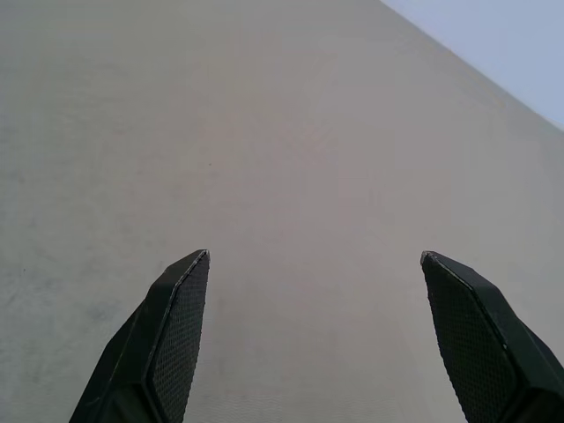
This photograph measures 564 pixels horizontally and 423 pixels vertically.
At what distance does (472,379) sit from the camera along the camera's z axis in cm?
7.5

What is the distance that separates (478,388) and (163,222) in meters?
0.155

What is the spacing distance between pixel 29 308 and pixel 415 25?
65.4 centimetres

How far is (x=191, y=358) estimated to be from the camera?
8.6cm

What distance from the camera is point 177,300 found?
0.076 metres

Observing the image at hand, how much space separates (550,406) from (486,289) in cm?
2.4

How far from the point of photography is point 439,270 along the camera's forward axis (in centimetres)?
9.2

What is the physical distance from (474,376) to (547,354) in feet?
0.051

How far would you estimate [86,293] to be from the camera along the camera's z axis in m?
0.152

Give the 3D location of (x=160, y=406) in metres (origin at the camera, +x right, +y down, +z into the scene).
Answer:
(-0.022, 0.037, 0.066)

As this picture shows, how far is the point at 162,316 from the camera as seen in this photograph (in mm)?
72

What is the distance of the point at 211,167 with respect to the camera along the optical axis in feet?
0.720

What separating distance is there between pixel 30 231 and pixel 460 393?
0.596ft

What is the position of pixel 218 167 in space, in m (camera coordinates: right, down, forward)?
(-0.037, -0.028, 0.221)

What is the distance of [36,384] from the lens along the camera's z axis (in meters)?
0.126

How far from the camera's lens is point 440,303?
9.2 cm

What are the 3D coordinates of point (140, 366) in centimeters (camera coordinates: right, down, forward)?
(-2.5, 2.8, 6.3)
